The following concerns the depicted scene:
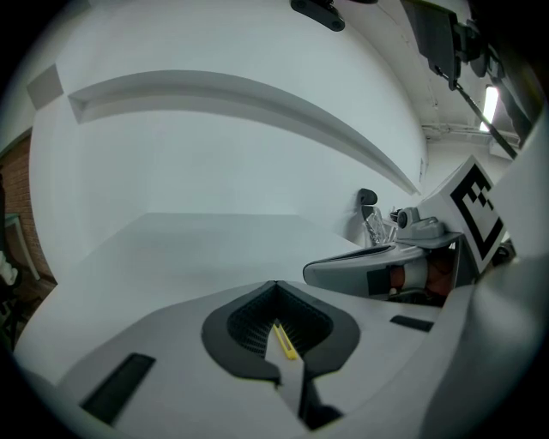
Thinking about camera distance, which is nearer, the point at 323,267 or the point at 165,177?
the point at 323,267

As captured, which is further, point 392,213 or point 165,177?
point 392,213

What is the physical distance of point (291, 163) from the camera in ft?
2.669

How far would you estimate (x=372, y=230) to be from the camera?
0.982 m

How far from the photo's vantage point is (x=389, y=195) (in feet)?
4.925

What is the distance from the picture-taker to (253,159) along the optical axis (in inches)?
28.18

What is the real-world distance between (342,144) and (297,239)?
3.148ft

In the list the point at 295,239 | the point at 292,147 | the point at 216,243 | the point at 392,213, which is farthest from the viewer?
the point at 392,213

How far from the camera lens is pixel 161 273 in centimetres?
23.0

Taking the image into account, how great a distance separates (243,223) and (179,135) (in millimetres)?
585

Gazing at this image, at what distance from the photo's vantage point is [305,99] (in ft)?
1.878

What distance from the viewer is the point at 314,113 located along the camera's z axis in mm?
693

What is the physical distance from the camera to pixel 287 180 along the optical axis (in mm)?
839

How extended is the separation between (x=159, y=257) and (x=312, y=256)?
455 mm

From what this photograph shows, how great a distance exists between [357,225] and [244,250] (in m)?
1.396

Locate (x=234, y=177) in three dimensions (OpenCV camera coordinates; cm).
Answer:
(-22.8, -23.5, 70.5)

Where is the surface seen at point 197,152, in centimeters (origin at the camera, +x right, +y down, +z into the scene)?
(-41.0, -35.7, 58.7)
